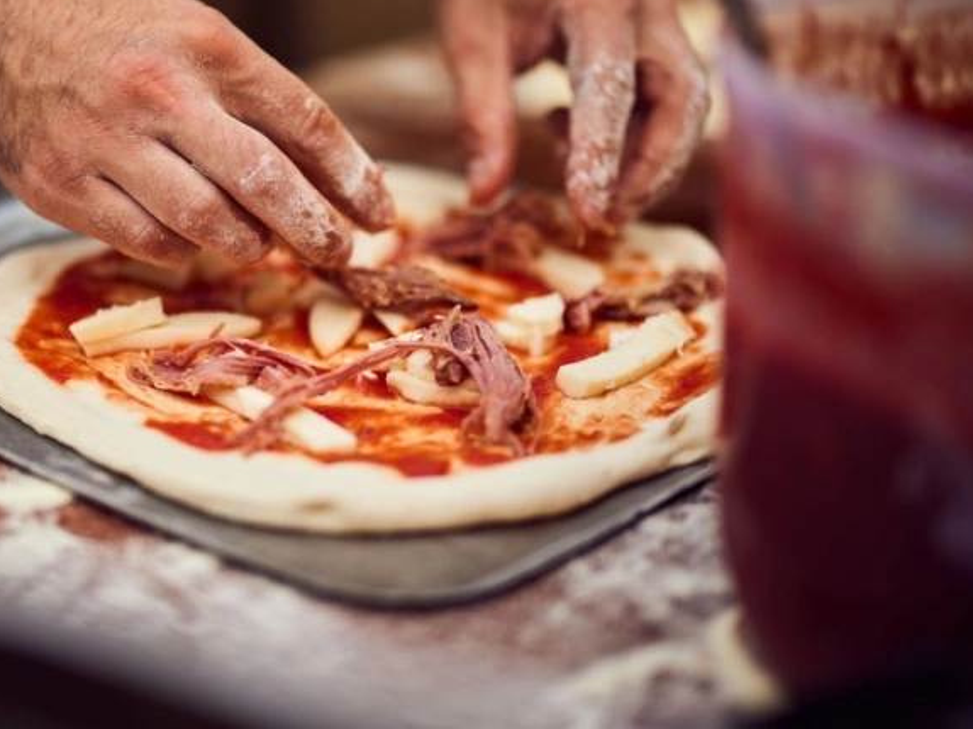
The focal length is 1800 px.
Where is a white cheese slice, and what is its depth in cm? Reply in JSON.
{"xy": [177, 333], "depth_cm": 75.9}
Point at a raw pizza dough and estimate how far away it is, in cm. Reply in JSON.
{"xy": [311, 477], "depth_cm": 65.2}
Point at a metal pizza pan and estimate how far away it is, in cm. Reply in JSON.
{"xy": [236, 543], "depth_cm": 63.6}
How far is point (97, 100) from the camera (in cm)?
72.2
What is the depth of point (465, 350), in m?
0.72
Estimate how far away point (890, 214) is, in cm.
51.3
